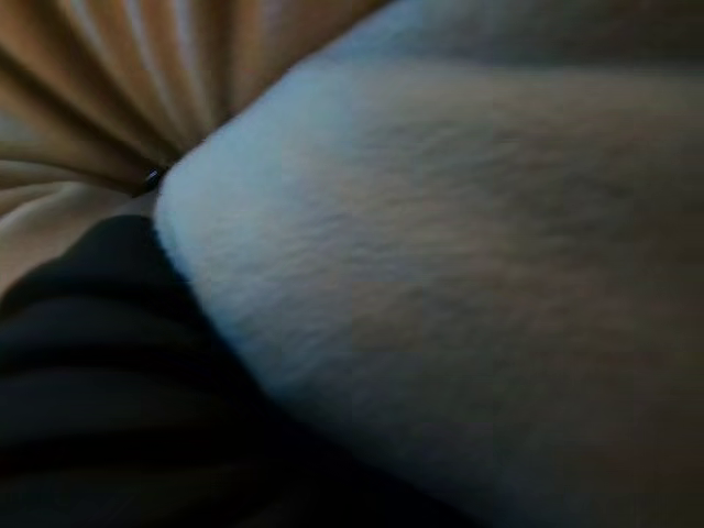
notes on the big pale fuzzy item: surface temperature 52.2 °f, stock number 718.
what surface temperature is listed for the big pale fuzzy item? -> its surface temperature is listed as 52.2 °f.
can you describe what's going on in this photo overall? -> it's a dim, blurry close-up that's mostly filled by a large pale, fuzzy surface on the right. behind it there's gathered orange-tan material at the top left and something dark with soft folds at the bottom left.
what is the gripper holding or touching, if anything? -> i can't see a gripper clearly in this shot, so i can't tell if it's holding or touching anything.
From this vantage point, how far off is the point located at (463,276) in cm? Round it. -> 6
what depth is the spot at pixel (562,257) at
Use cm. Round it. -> 6
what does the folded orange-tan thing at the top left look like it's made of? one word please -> fabric
